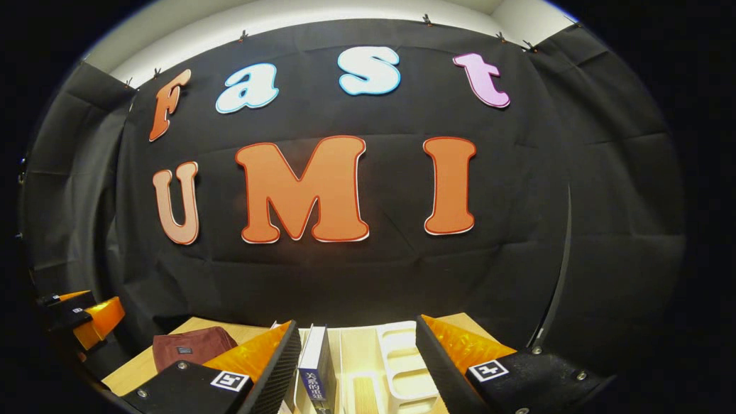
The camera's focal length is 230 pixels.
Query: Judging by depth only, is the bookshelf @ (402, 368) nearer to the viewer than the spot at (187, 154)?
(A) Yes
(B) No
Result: A
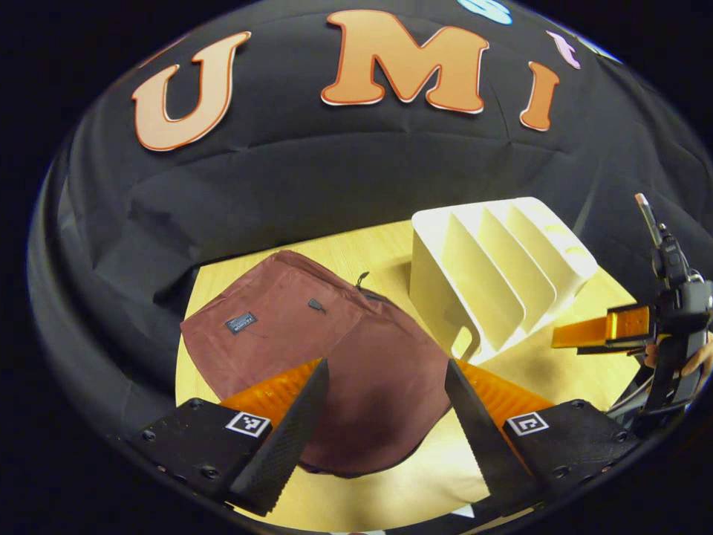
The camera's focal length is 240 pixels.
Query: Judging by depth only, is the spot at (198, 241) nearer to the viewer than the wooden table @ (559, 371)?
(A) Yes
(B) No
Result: B
